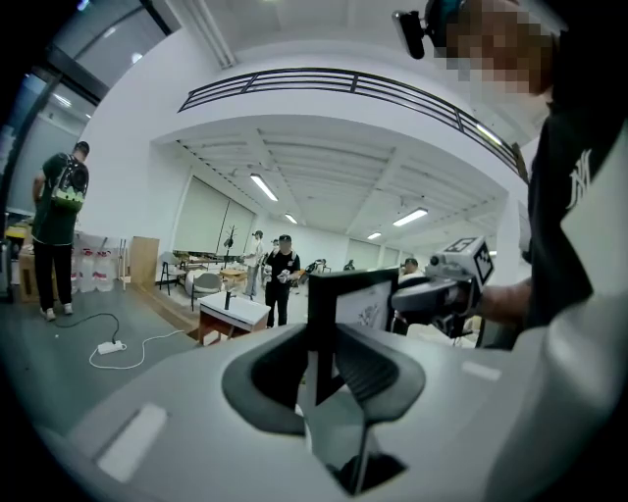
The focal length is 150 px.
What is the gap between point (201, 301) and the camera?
1.141m

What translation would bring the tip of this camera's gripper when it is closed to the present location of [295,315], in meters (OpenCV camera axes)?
(-0.524, 1.385, 3.012)

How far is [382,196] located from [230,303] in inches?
123.43

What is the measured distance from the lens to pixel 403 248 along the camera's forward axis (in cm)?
489.5

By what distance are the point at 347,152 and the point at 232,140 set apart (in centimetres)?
186.9

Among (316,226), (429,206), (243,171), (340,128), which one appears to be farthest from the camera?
(316,226)

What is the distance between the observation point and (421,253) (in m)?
4.865

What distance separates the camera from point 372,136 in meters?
1.205

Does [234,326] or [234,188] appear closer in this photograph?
[234,326]

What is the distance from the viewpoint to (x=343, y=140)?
64.11 inches

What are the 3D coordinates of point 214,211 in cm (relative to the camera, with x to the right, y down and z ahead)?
(-306.0, -115.8, 373.9)

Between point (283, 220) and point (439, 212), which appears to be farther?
point (283, 220)

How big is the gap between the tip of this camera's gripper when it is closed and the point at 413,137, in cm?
168.4

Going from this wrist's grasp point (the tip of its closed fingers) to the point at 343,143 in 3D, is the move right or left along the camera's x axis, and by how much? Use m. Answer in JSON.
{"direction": "right", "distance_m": 0.317}

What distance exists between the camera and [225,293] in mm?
1498

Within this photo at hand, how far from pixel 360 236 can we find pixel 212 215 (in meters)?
4.732

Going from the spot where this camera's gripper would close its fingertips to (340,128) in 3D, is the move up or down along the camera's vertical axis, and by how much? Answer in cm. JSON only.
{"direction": "up", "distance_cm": 125.3}

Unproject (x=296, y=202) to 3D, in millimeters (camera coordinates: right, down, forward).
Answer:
(-713, -1554, 4597)

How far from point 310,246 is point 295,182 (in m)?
2.590

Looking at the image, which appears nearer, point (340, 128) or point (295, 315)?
point (340, 128)

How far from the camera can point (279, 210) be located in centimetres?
528.5

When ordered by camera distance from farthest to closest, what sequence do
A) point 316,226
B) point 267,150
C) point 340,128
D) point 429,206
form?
1. point 316,226
2. point 429,206
3. point 267,150
4. point 340,128

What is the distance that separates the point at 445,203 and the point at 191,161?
5372 millimetres

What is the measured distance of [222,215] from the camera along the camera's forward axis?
162.61 inches

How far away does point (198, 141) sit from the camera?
187.6 cm

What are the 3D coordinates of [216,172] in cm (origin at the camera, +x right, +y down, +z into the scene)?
(-269.0, -206.8, 316.2)

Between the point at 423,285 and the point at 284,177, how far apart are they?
345.7 centimetres
